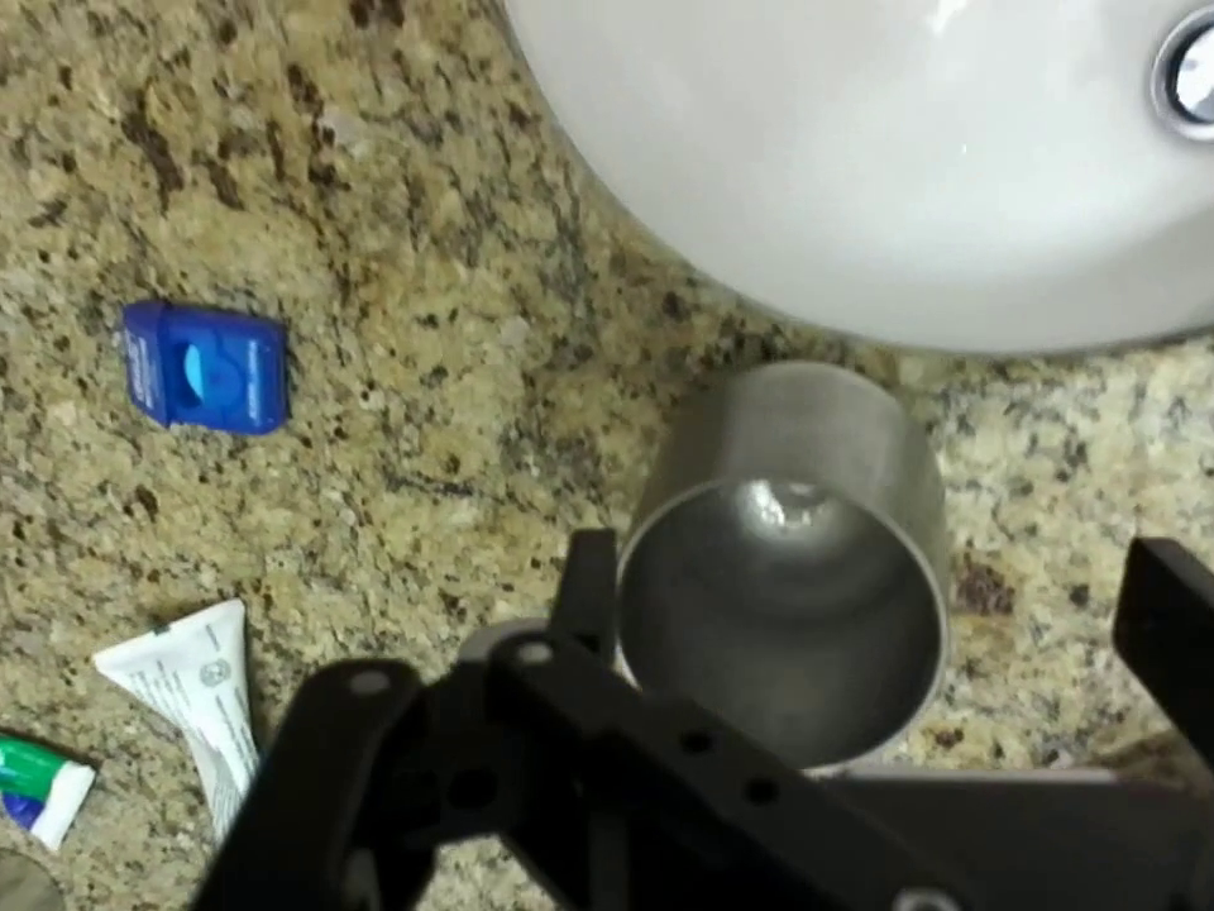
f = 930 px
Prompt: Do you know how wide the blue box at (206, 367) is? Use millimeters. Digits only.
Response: 55

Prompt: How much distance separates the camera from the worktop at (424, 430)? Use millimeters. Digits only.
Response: 333

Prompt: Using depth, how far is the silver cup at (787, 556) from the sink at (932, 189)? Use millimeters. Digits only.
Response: 124

